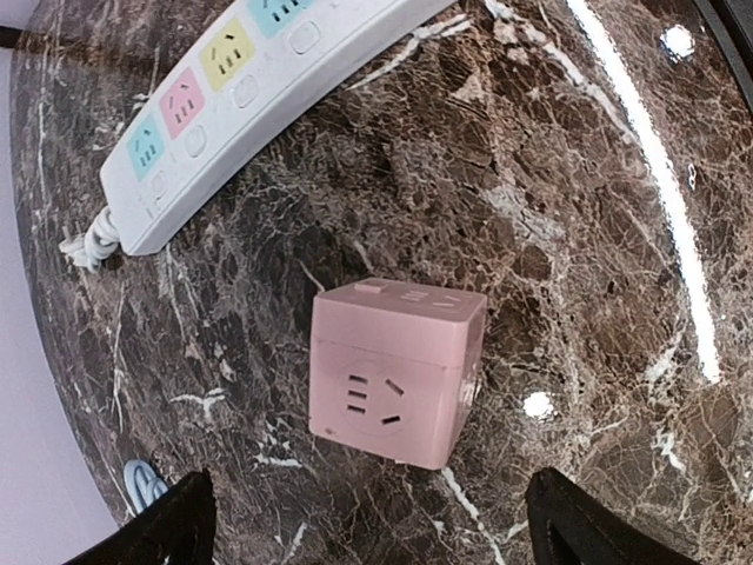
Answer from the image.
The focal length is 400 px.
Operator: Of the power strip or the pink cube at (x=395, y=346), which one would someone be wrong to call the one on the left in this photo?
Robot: the pink cube
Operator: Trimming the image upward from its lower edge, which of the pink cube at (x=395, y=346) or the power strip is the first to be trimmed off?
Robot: the pink cube
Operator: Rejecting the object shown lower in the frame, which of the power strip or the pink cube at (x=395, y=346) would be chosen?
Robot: the power strip
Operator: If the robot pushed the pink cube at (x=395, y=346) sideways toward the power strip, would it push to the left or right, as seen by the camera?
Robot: left
